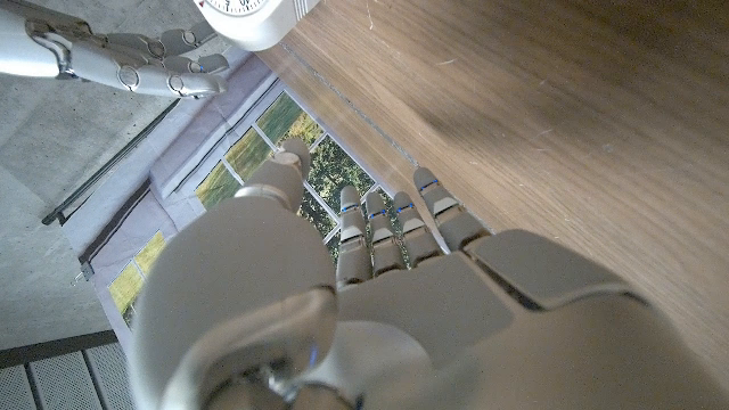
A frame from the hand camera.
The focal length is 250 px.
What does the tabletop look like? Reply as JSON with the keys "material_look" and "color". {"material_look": "wood grain", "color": "brown"}
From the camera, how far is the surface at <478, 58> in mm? about 136 mm
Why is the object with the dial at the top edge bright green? It's white, not green.
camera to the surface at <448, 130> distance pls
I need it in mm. about 214 mm
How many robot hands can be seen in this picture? Two.
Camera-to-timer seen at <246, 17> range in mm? about 188 mm
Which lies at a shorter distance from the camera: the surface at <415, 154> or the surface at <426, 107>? the surface at <426, 107>
